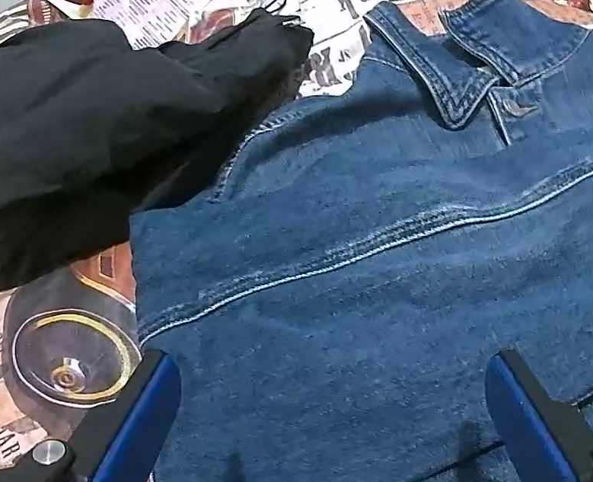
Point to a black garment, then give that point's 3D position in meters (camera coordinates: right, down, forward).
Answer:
(87, 154), at (-0.128, -0.052, 0.262)

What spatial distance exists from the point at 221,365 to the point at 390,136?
0.540 feet

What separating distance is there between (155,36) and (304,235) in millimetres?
374

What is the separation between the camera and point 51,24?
375 millimetres

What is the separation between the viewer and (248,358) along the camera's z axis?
0.197 meters

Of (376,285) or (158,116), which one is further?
(158,116)

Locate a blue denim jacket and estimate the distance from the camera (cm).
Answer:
[483, 238], 19.5 cm

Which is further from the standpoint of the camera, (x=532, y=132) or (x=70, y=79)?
(x=70, y=79)

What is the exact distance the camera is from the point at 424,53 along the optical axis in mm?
272

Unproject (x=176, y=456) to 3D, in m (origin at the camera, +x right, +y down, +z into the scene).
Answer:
(-0.054, 0.093, 0.184)

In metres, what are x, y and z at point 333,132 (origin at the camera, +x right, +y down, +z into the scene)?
(0.022, -0.066, 0.280)

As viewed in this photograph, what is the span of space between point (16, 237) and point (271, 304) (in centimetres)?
19.3

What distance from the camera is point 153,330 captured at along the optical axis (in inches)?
9.20

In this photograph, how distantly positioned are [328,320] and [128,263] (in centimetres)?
17.2

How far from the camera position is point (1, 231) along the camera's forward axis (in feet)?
0.884

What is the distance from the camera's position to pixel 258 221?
0.246m

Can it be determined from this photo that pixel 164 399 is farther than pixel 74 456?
Yes

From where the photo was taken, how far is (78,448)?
76 millimetres

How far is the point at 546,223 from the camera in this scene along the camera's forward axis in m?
0.192
